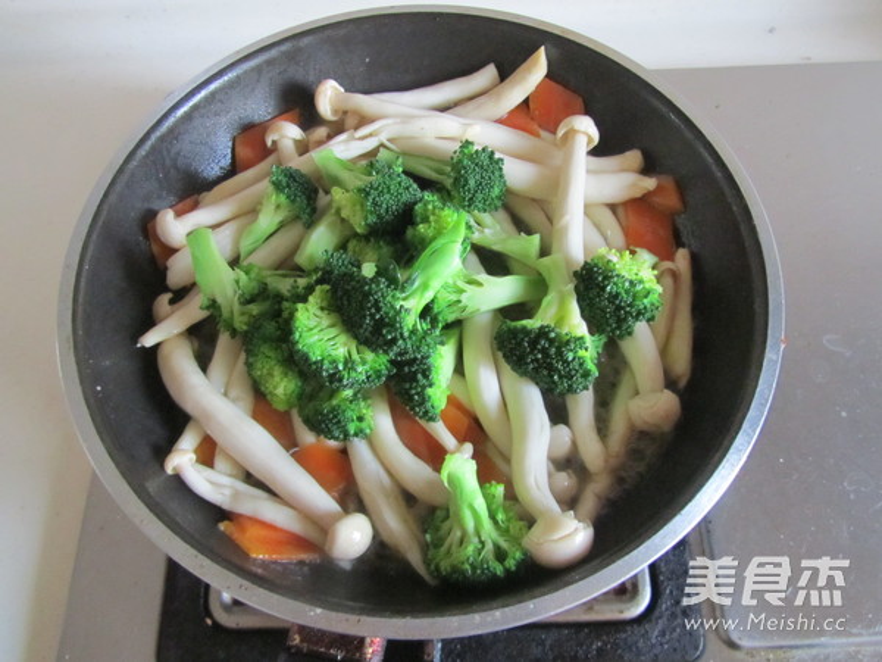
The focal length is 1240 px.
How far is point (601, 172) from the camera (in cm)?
42.6
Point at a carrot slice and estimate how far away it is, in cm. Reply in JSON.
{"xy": [268, 540], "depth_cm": 37.7}
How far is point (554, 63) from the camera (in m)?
0.439
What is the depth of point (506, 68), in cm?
45.1
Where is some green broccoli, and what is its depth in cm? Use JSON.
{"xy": [394, 293], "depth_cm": 36.4}
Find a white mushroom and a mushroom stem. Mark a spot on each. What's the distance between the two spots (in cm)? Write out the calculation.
White mushroom: at (538, 174), depth ~ 41.7 cm
Mushroom stem: at (241, 434), depth ~ 38.2 cm
Difference in the image plane ~ 12.7 cm
Depth difference = 41.7 - 38.2 = 3.5 cm
Distance = sqrt(difference in the image plane**2 + depth difference**2) = sqrt(12.7**2 + 3.5**2) = 13.2 cm
